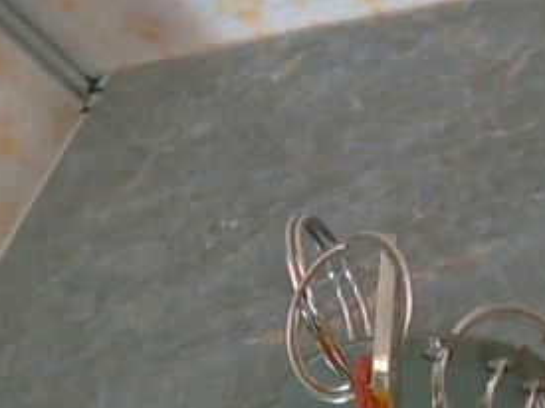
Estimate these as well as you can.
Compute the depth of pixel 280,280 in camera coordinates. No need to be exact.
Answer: 562 mm, roughly.
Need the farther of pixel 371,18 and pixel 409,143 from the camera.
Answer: Pixel 371,18 is deeper.
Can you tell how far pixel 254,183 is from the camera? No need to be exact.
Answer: 646 mm or so.
